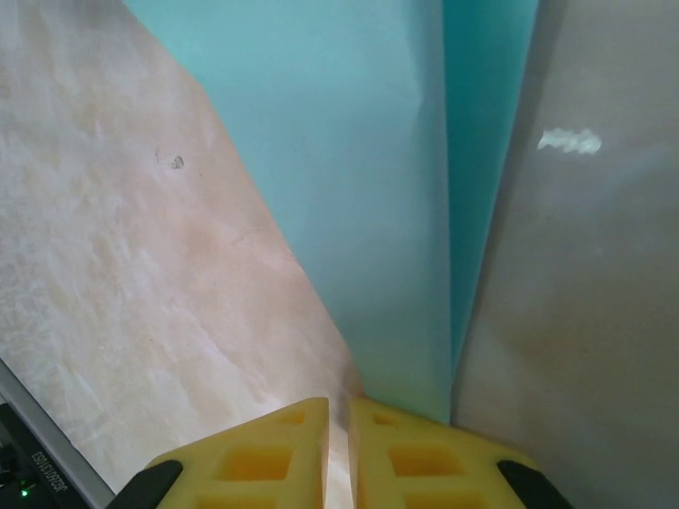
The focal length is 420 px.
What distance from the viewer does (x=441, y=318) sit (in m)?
0.075

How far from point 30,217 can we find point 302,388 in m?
0.178

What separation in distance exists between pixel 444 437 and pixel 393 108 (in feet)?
0.186

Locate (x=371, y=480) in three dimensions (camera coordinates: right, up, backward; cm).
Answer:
(0.5, -3.2, -5.9)

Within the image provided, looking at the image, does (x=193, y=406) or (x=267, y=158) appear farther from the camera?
(x=193, y=406)

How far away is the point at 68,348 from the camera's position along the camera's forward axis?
0.682 feet

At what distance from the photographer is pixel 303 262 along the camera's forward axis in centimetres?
9.2

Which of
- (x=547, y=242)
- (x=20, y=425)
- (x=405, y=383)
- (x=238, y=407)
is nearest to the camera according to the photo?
(x=547, y=242)

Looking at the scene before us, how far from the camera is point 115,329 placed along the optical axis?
0.546 feet

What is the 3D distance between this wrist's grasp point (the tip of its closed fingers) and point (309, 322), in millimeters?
22

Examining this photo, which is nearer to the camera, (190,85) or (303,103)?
(303,103)

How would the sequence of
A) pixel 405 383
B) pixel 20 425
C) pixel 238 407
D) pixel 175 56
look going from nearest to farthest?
1. pixel 405 383
2. pixel 175 56
3. pixel 238 407
4. pixel 20 425

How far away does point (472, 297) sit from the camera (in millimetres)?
71

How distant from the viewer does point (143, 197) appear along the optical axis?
0.430ft

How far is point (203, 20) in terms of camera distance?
0.307 ft

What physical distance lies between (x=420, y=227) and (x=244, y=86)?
0.051 metres

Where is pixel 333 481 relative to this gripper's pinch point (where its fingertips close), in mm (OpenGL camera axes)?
(-2, -21, -11)

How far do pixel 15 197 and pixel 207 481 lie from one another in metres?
0.217

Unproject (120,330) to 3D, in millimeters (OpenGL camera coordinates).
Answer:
(-87, -28, -164)

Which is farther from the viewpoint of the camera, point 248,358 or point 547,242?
point 248,358

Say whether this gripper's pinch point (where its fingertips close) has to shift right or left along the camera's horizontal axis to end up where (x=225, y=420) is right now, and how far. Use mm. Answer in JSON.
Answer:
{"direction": "left", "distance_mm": 36}

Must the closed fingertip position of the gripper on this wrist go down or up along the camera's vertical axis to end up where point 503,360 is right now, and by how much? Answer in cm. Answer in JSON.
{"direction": "up", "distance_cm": 1.8}

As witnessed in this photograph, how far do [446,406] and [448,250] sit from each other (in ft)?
0.101

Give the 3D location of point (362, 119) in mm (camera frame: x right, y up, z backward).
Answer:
(4, 25, -75)

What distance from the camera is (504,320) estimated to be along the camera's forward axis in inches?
2.72

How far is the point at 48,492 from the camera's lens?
246 millimetres

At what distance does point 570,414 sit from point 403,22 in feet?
0.222
